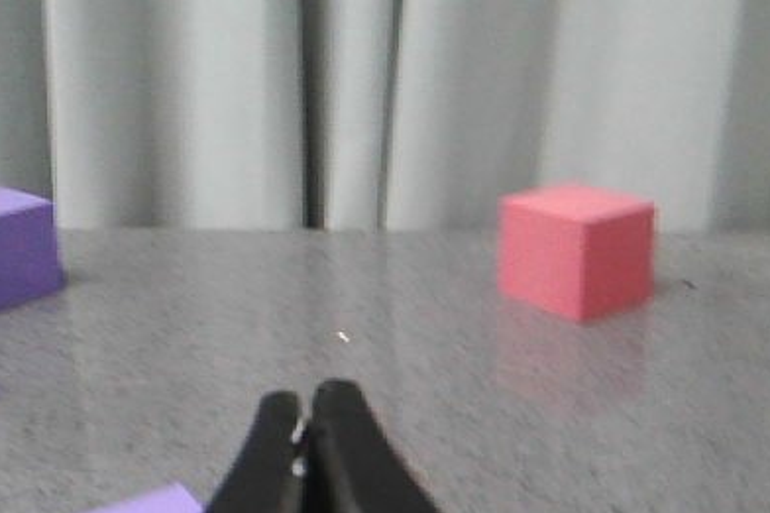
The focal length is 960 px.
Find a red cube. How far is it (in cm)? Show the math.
Pixel: (576, 242)
Endpoints: (499, 252), (653, 252)
Span in the image = 653 - 499 = 154 px
True span: about 8.4 cm
Distance from the camera = focal length * true span / span in the image = 960 * 8.4 / 154 = 52.4 cm
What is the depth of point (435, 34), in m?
0.680
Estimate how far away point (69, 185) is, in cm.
74.9
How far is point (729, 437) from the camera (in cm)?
41.0
